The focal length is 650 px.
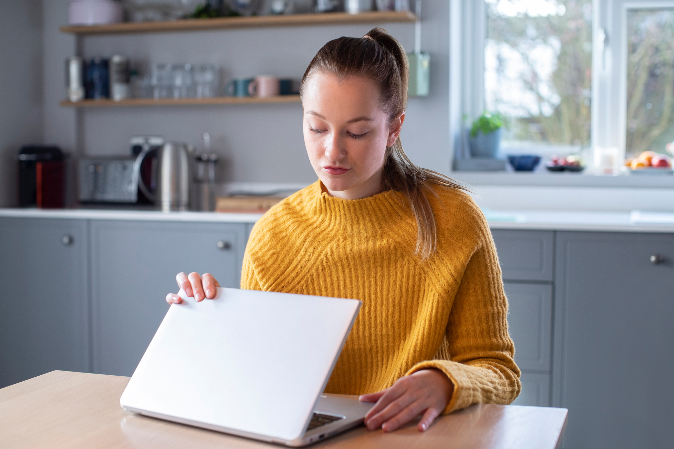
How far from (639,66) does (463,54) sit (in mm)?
757

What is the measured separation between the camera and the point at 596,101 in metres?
2.88

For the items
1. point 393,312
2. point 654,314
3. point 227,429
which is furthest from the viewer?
point 654,314

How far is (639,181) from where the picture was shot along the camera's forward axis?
2.67 m

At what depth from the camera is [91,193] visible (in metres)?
2.94

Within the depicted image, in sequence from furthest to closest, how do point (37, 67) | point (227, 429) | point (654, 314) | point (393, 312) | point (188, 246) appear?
point (37, 67) → point (188, 246) → point (654, 314) → point (393, 312) → point (227, 429)

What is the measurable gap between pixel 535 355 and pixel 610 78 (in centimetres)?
133

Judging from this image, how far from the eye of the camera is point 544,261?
224 centimetres

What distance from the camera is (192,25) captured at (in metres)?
2.94

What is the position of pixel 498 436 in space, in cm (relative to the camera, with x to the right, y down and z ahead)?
(18, 24, 74)

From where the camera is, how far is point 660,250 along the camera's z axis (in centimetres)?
215

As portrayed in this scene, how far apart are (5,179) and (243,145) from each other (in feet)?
3.66

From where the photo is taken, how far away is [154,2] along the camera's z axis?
3107mm

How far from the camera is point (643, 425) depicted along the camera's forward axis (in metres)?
2.18

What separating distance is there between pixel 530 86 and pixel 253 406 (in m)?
2.59

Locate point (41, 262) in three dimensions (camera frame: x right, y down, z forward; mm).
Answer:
(-1253, 160, 2756)

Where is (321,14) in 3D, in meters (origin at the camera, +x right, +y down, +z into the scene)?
(-0.06, -0.89, 2.77)

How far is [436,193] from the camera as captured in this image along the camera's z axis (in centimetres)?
118

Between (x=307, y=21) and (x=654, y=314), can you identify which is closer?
(x=654, y=314)

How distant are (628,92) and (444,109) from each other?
82 centimetres

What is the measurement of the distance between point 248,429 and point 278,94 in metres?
2.31

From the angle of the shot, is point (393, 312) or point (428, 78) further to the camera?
point (428, 78)

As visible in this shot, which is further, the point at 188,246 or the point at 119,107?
the point at 119,107
